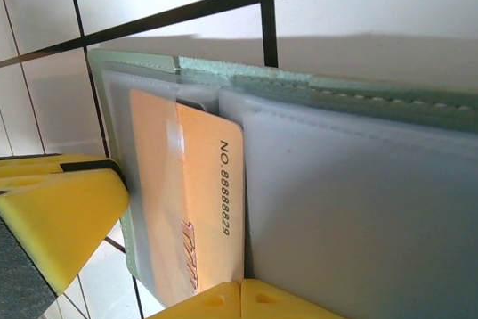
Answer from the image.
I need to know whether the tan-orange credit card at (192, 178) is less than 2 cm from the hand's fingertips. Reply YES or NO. NO
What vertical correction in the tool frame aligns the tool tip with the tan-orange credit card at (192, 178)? 2.8 cm up
